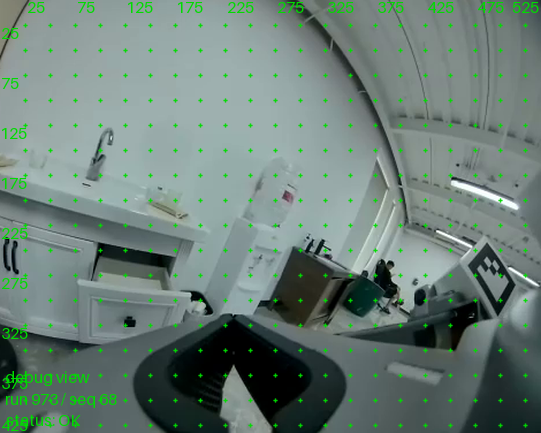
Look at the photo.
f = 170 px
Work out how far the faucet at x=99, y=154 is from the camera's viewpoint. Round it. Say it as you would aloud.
Twenty-three inches.
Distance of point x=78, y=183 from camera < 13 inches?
No.
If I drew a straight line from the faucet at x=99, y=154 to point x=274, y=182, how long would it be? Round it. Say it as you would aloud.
Forty inches.
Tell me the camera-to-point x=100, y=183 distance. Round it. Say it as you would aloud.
Twenty-three inches.
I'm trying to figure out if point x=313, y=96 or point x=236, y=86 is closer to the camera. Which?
Point x=236, y=86.
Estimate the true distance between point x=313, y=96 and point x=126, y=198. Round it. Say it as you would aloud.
Sixty-six inches.
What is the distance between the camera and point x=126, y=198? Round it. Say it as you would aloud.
Twenty-four inches.
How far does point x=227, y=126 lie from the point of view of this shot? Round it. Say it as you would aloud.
Forty inches.
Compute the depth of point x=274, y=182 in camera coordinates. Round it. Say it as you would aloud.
Forty-five inches.
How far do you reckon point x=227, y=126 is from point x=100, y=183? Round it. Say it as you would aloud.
Thirty-one inches.
